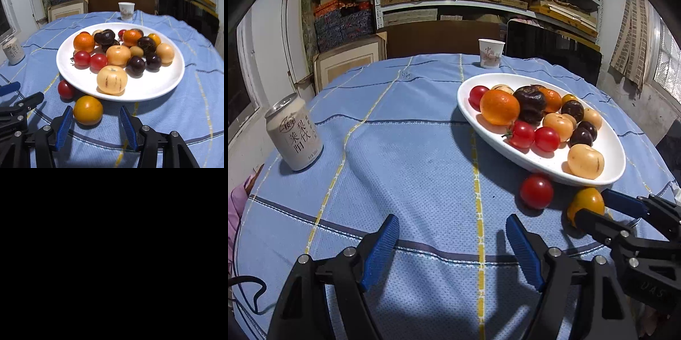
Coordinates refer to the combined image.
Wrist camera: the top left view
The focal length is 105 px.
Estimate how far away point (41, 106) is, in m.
0.158
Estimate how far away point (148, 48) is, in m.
0.176
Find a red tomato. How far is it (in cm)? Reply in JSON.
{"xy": [65, 89], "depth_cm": 14.8}
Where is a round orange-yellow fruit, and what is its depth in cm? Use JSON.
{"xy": [88, 112], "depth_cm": 11.2}
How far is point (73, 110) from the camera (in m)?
0.125
